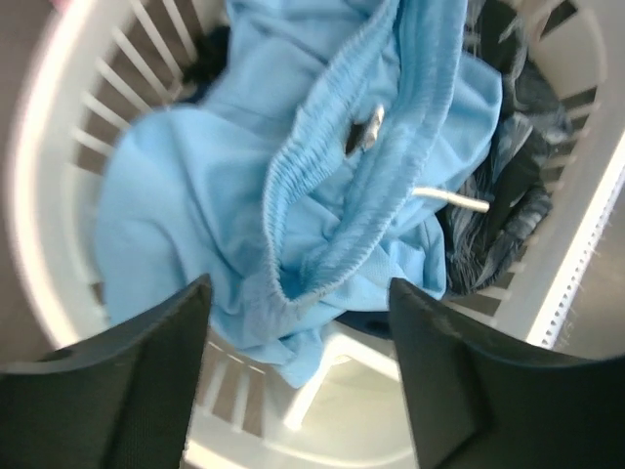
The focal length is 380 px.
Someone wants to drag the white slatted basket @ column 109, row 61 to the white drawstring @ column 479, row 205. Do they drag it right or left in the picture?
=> right
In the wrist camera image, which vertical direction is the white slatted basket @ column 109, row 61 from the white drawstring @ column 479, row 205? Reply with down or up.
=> up
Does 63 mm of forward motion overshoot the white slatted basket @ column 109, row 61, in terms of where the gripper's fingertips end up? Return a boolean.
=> False
